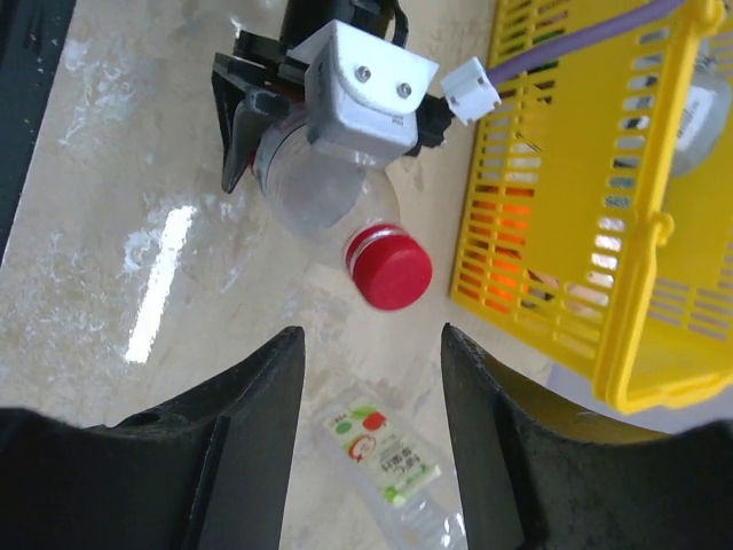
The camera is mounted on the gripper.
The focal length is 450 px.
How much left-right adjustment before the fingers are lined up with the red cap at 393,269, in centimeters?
0.8 centimetres right

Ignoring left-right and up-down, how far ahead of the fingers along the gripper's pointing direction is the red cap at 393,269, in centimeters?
Approx. 3.2 centimetres

